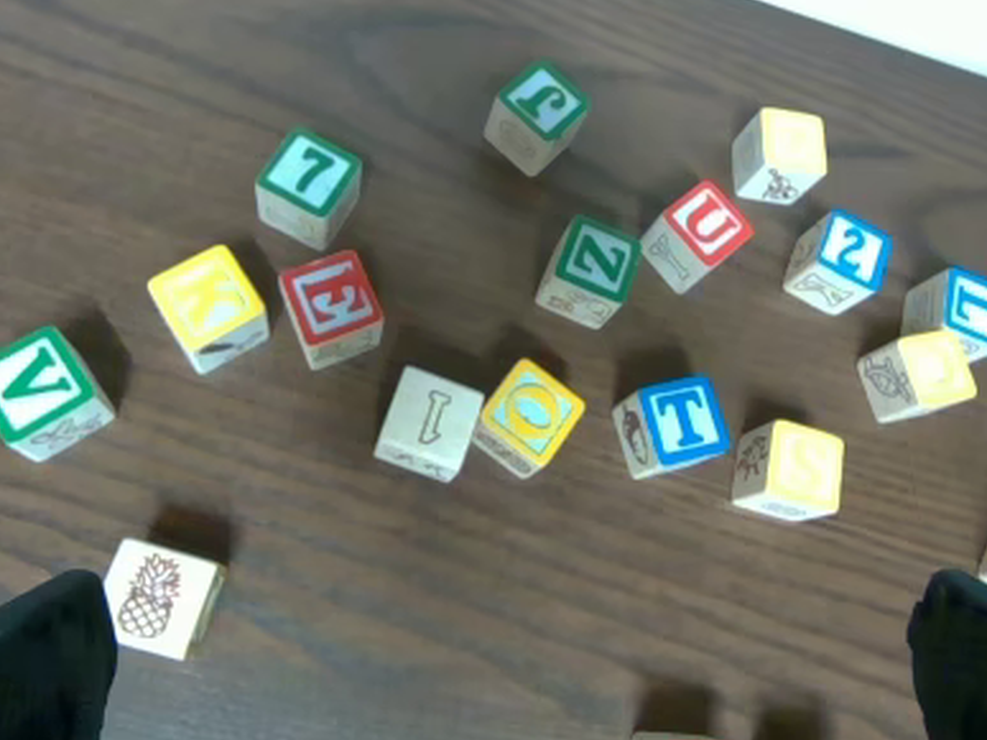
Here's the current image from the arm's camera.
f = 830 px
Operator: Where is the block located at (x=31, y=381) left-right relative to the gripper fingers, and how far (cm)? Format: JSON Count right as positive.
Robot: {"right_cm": -15.2}
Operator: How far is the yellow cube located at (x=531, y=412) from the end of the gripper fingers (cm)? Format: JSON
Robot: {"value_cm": 20.2}
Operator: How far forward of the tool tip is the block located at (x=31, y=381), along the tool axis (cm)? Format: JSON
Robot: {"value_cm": 15.9}
